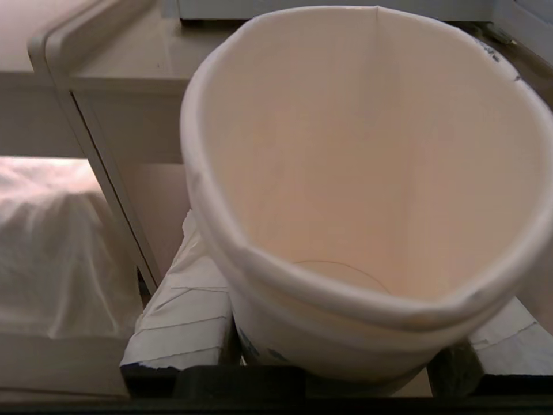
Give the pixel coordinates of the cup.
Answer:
[371,172]

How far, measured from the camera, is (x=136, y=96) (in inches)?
14.00

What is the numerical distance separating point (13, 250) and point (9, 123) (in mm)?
399

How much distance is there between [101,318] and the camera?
0.702 meters

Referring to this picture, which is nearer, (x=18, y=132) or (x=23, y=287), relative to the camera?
(x=18, y=132)

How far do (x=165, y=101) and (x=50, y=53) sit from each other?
0.103m

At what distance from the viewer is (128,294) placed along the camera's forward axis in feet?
2.302

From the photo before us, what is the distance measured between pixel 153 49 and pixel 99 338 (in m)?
0.592

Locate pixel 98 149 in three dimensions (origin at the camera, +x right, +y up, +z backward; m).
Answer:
(-0.193, 0.063, -0.415)

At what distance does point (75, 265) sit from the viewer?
0.684 meters

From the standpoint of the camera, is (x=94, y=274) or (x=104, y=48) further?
(x=94, y=274)

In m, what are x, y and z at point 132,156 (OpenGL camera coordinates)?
(-0.157, 0.056, -0.416)

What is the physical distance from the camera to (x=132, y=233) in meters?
0.512

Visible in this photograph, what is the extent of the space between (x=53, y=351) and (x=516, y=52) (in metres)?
0.953

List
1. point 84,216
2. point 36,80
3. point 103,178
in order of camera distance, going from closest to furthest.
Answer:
point 36,80
point 103,178
point 84,216

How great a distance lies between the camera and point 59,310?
0.711m

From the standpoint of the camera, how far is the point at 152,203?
21.11 inches

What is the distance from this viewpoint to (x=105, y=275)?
680 mm
